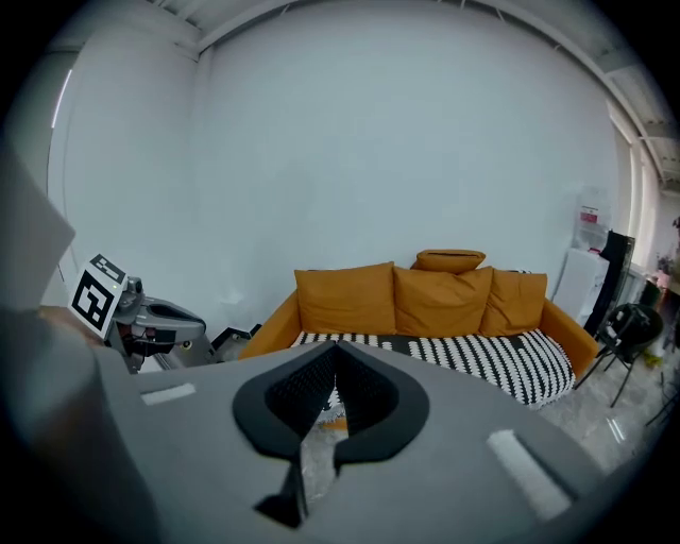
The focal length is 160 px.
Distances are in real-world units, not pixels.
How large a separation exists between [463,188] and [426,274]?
493 millimetres

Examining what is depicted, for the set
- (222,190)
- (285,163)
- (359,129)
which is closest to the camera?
(359,129)

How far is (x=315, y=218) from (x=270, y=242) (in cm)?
34.3

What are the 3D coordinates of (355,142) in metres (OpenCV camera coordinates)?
(0.082, -0.624, 0.687)

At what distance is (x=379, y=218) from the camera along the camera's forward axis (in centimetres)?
79.8

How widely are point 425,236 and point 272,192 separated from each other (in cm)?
89.0

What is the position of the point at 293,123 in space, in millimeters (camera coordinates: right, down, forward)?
(-248, -791, 693)

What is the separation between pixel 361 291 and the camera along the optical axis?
787 millimetres

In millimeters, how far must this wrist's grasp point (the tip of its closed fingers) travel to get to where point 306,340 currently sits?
815

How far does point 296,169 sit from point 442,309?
103.4 centimetres

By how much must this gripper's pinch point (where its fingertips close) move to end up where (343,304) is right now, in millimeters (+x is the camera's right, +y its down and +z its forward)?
(31, 133, 688)

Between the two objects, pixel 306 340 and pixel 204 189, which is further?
pixel 204 189

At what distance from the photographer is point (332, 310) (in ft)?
2.637

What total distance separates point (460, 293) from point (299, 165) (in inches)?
41.23

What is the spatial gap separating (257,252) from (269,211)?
29.1 centimetres

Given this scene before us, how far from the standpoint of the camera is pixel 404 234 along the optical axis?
0.800 meters

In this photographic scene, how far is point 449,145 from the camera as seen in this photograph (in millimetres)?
593

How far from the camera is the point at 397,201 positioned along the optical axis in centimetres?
75.0

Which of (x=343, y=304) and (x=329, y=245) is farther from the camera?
(x=329, y=245)

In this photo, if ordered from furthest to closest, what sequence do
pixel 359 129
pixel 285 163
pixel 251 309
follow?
pixel 251 309, pixel 285 163, pixel 359 129

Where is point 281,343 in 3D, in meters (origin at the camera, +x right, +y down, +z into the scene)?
(-0.279, 0.368, 0.709)

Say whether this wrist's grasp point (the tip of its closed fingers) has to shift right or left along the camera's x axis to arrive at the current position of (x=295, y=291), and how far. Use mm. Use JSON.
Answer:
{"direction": "left", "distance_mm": 266}

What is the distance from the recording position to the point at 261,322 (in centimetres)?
127.0

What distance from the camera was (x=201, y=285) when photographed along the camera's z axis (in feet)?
3.415

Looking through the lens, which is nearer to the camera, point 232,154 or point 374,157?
point 374,157

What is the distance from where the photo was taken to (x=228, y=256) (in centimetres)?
108.8

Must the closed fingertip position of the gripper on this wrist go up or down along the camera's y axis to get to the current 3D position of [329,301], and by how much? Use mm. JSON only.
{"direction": "down", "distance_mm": 119}
